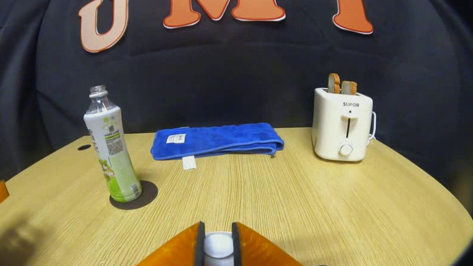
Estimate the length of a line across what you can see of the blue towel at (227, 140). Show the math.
Actual span ≈ 33.8 cm
Edges: (153, 143), (280, 138)
Span in the image = √((280 − 153)² + (143 − 138)²) = 127 px
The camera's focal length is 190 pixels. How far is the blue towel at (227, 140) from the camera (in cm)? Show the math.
Distance = focal length × actual span ÷ span in the image = 190 × 33.8 ÷ 127 = 50.6 cm
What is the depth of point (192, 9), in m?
0.449
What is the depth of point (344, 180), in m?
0.306
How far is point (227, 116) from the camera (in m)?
0.618
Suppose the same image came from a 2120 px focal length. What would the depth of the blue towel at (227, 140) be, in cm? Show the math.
Distance = focal length × actual span ÷ span in the image = 2120 × 33.8 ÷ 127 = 564.2 cm
